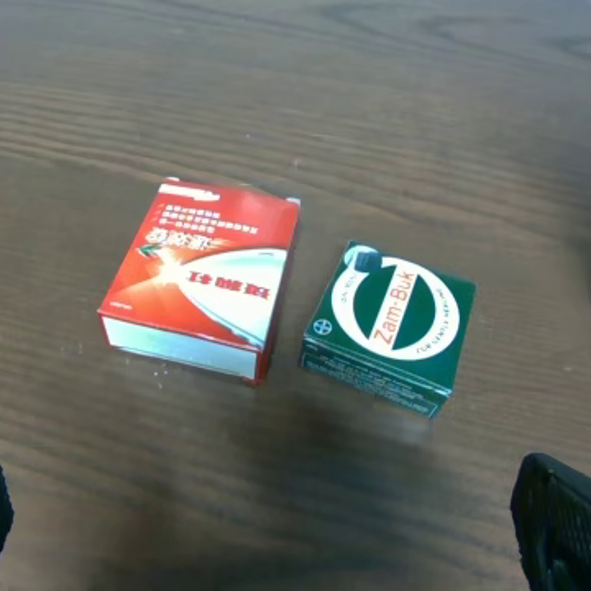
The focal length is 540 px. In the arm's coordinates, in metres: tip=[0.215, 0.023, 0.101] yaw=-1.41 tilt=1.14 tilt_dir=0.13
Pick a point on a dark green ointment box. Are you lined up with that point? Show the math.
Dark green ointment box: pixel (388, 322)
Going straight down, the gripper lands: below the image
Error right in the image ~ 0.065 m
Error up in the image ~ 0.101 m
Image right, in the arm's axes = (cos(yaw), sin(yaw)) = (cos(-1.41), sin(-1.41)) = (0.160, -0.987)
Image up, in the arm's axes = (-sin(yaw), cos(yaw)) = (0.987, 0.160)
Move = error right * image right + error up * image up = 0.065 * (0.160, -0.987) + 0.101 * (0.987, 0.160) = (0.110, -0.048) m
Goal = tip + move = (0.215, 0.023) + (0.110, -0.048) = (0.325, -0.025) m
Length of the move = sqrt(0.110**2 + (-0.048)**2) = 0.120 m
Lined up (within 0.02 m)? 0.120 >= 0.02, so no
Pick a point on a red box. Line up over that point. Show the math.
Red box: pixel (191, 296)
Going straight down, the gripper lands: below the image
Error right in the image ~ -0.019 m
Error up in the image ~ 0.109 m
Image right, in the arm's axes = (cos(yaw), sin(yaw)) = (cos(-1.41), sin(-1.41)) = (0.160, -0.987)
Image up, in the arm's axes = (-sin(yaw), cos(yaw)) = (0.987, 0.160)
Move = error right * image right + error up * image up = -0.019 * (0.160, -0.987) + 0.109 * (0.987, 0.160) = (0.105, 0.036) m
Goal = tip + move = (0.215, 0.023) + (0.105, 0.036) = (0.320, 0.059) m
Length of the move = sqrt(0.105**2 + 0.036**2) = 0.111 m
Lined up already (within 0.02 m)? 0.111 >= 0.02, so no
